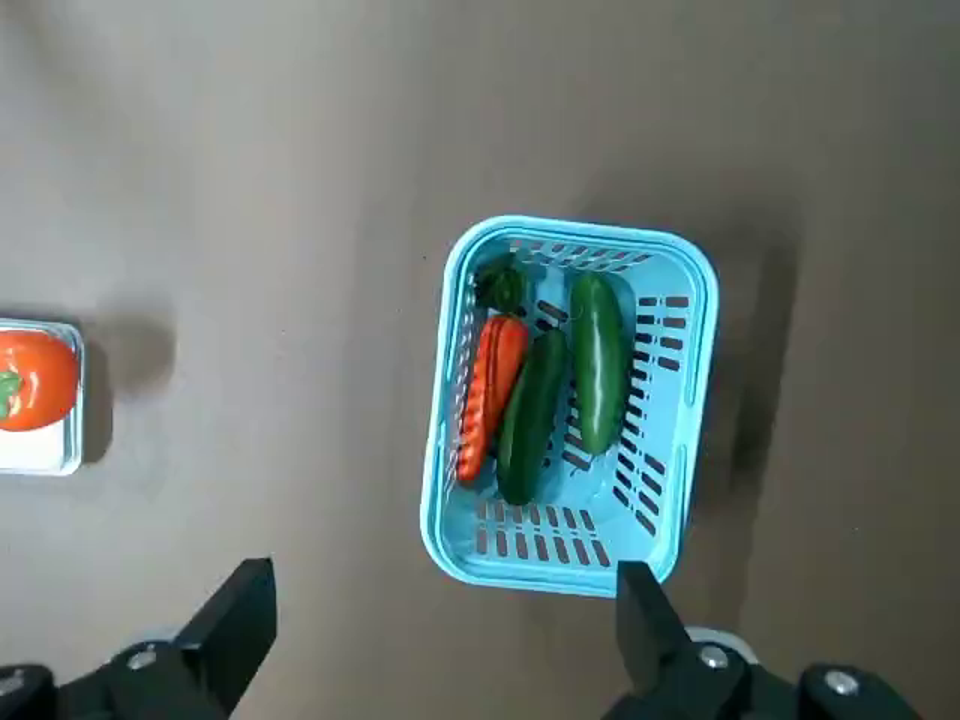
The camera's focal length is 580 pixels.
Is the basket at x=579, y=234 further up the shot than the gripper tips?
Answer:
Yes
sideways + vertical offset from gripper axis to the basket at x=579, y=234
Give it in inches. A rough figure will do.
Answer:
3 inches to the right, 5 inches up
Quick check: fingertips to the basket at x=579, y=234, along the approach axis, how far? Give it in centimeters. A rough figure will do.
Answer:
About 28 centimeters
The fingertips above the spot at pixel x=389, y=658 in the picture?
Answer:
Yes
